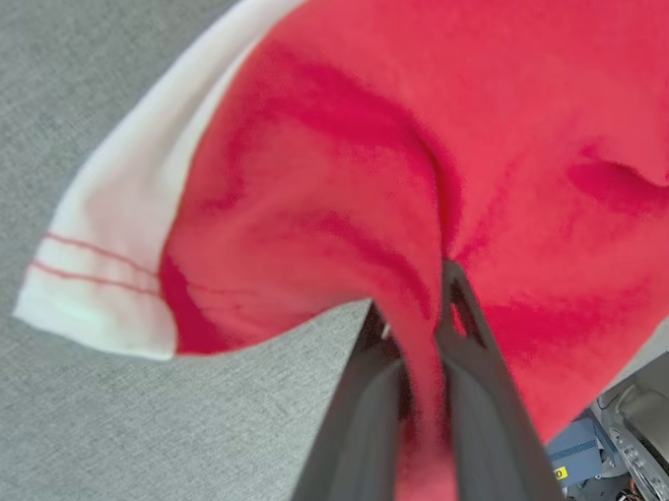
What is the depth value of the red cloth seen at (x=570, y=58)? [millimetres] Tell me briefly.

The camera is 154 mm from the red cloth seen at (x=570, y=58).

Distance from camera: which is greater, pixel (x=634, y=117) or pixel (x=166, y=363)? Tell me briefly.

I think pixel (x=166, y=363).

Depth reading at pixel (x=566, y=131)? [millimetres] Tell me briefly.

Depth: 164 mm.

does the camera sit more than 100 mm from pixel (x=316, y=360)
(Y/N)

Y.

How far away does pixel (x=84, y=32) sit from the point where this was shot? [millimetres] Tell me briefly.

Roughly 158 mm.

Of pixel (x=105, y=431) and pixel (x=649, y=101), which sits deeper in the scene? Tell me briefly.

The more distant is pixel (x=105, y=431).

